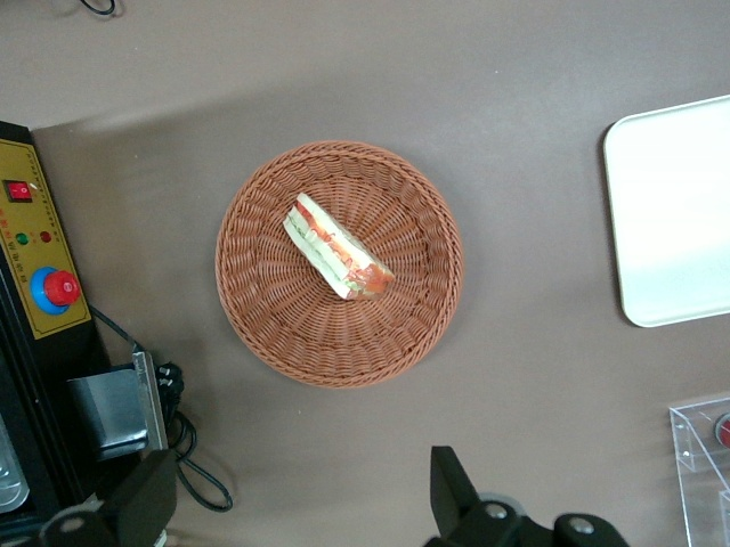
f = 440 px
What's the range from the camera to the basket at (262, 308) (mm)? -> About 572 mm.
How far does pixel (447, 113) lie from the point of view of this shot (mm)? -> About 544 mm.
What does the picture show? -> A wrapped, sandwich-like item sits in a round woven basket on a grey surface, with a white tray, a control panel and dark robot parts around the edges.
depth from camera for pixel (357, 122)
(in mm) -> About 550 mm.
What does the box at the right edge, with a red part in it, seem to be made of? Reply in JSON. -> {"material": "clear plastic"}
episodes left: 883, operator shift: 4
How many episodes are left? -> 883 episodes
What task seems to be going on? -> The robot seems to be picking up or placing a food item at a basket.
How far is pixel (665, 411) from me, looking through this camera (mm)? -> About 593 mm.
